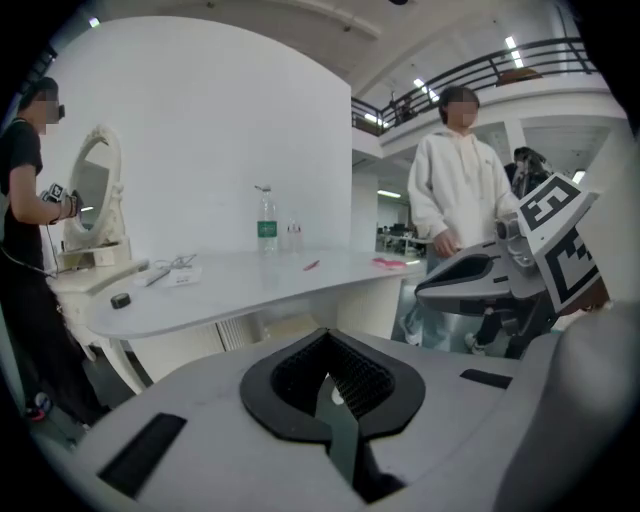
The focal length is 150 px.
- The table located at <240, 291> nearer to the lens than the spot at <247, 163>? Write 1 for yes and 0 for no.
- 1
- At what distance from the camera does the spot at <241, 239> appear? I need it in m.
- 0.695 m
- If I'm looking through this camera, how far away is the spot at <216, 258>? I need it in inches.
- 23.0 in
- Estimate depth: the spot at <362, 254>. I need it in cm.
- 74.8 cm
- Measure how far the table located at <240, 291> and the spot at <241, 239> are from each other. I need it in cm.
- 48.3 cm
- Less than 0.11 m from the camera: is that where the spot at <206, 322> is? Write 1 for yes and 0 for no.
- 0
